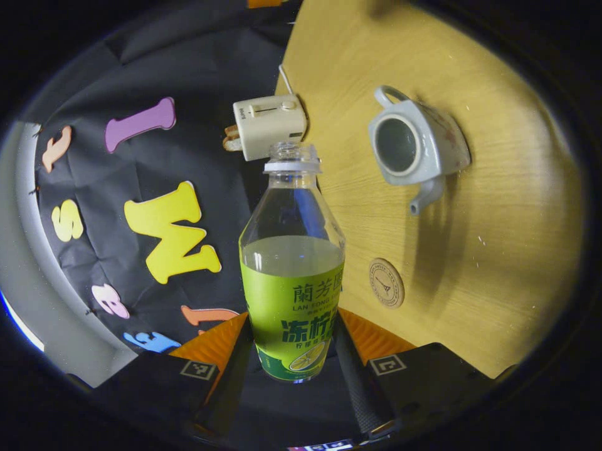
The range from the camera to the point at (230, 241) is 60.6cm.
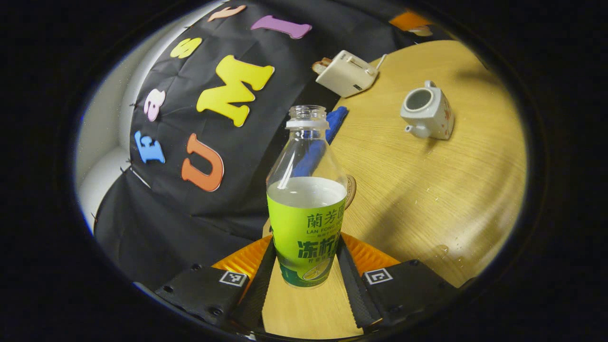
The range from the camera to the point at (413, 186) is 16.6cm.
